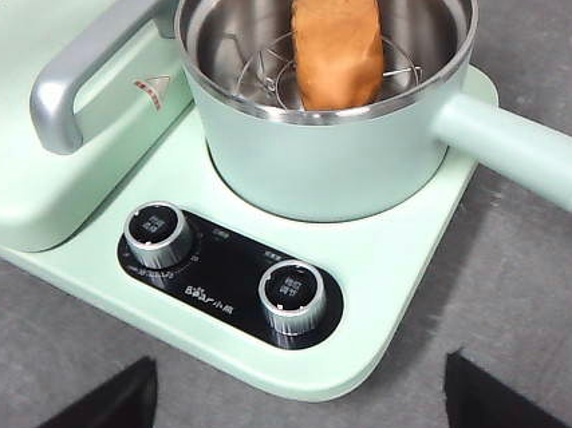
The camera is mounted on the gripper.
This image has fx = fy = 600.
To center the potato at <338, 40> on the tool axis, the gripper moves 2.0 cm right and 5.1 cm up.
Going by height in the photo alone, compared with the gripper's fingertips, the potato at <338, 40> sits higher.
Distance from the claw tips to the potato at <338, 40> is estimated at 22.4 cm.
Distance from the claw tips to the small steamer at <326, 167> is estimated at 19.3 cm.
